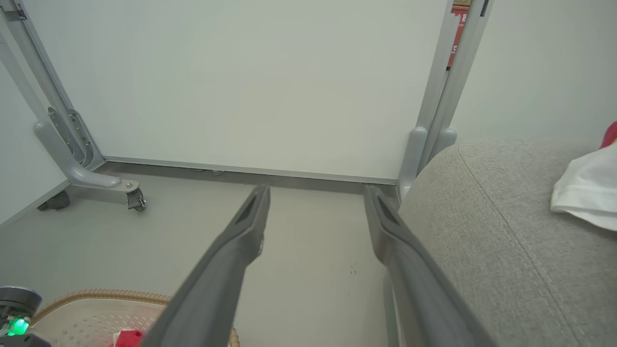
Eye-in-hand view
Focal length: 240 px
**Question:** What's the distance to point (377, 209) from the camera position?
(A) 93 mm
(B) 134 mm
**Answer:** (A)

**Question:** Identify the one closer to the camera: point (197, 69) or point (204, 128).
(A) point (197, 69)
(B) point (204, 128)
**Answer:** (A)

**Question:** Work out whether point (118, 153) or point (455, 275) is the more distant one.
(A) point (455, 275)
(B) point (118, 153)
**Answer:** (B)

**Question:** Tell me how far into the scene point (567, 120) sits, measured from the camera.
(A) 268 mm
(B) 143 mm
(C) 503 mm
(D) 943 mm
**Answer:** (C)

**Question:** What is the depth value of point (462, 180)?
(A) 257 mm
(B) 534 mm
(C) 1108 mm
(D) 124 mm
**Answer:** (A)

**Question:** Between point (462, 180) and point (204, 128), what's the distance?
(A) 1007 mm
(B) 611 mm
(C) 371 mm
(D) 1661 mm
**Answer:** (B)

